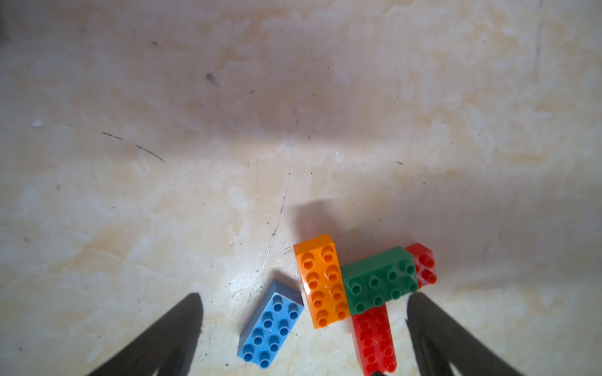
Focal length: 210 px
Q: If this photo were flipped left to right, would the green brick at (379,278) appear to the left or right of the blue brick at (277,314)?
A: left
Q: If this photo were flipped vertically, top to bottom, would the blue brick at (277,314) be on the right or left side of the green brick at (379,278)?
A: left
